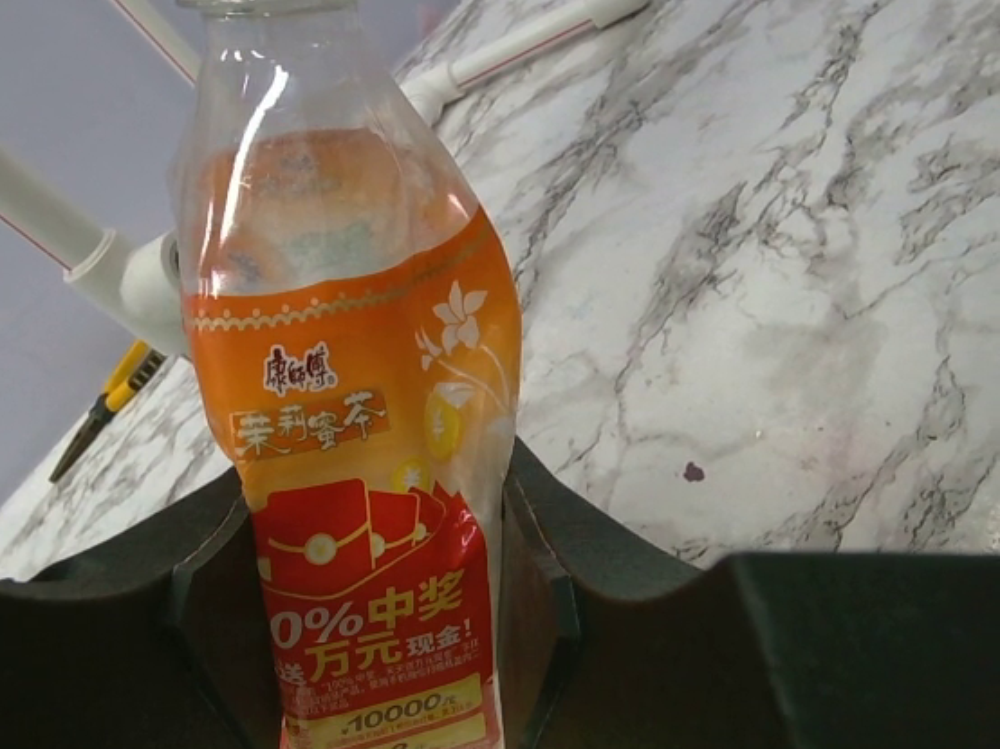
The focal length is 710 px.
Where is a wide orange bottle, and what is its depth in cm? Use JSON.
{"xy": [352, 304], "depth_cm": 10.1}
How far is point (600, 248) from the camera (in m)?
0.402
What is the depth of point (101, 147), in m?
0.656
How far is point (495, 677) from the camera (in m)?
0.113
